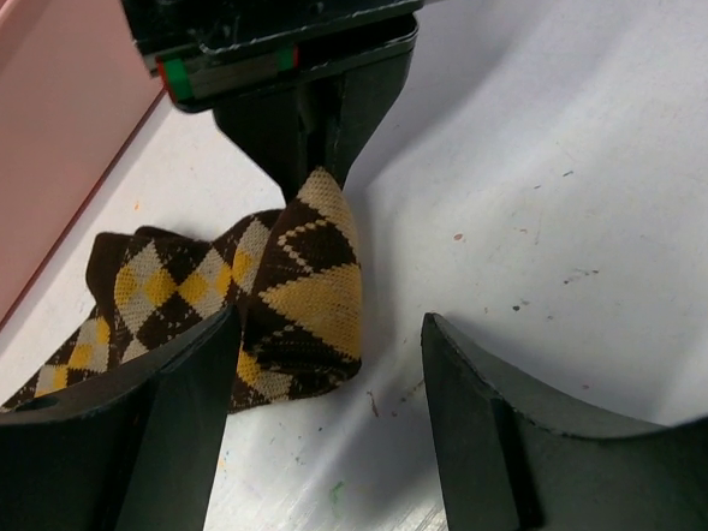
Q: Between the point at (260, 84) and the point at (179, 75), how far is it in inches?
A: 0.7 inches
Q: which one closer to camera, the point at (274, 177) or the point at (31, 418)?
A: The point at (31, 418)
Q: Could you estimate how far the point at (260, 84) is from the camera in inches?
A: 4.2 inches
Q: what is distance between the point at (676, 88) and the point at (31, 418)
Measure in inches.
A: 7.1 inches
Q: Q: distance between the point at (129, 174) and the point at (317, 121) in inches?
A: 7.0 inches
Q: Identify whichever of the point at (317, 121) and the point at (179, 75) lies farther from the camera.
A: The point at (317, 121)
Q: Give me the range from the camera to the point at (129, 174). Measure in inches.
A: 10.6 inches
Q: The point at (676, 88) is how far from the camera in inches?
A: 5.7 inches
